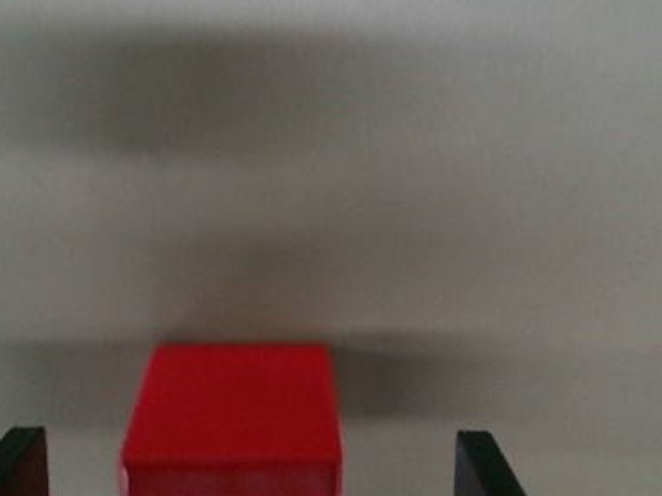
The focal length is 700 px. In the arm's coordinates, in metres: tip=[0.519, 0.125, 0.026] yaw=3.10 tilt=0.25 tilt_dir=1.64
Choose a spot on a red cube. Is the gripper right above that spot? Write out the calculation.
Red cube: at (231, 461)
Spot straight below the gripper: (253, 445)
Offset right in the picture ≈ -0.003 m
Offset up in the picture ≈ 0.014 m (as if seen from straight overhead; perspective puts the point's pixel below the landing spot)
Picture right, in the arm's axes = (cos(yaw), sin(yaw)) = (cos(3.10), sin(3.10)) = (-0.999, 0.042)
Picture up, in the arm's axes = (-sin(yaw), cos(yaw)) = (-0.042, -0.999)
Move = offset right · picture right + offset up · picture up = -0.003 · (-0.999, 0.042) + 0.014 · (-0.042, -0.999) = (0.002, -0.014) m
Target = tip + move = (0.519, 0.125) + (0.002, -0.014) = (0.521, 0.111) m
Distance to move = √(0.002² + (-0.014)²) = 0.014 m
Lined up (within 0.02 m)? 0.014 < 0.02, so yes
